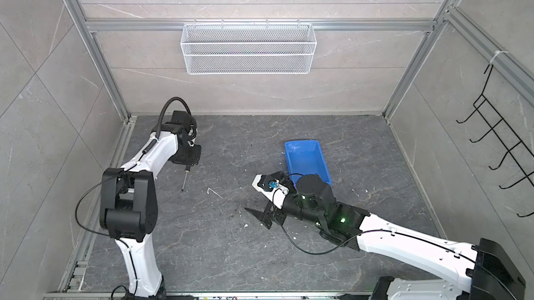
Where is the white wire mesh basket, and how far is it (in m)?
(267, 52), 0.901 m
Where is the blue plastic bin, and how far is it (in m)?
(306, 157), 1.076 m
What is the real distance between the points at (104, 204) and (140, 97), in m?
0.76
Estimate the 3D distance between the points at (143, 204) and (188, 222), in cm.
43.0
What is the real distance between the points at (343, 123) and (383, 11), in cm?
46.0
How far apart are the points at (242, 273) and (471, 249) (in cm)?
56.8
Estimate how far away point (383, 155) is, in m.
1.10
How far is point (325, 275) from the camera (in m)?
0.81
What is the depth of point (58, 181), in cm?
82.1
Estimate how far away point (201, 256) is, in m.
0.85
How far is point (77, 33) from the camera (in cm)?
92.9
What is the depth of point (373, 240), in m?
0.53
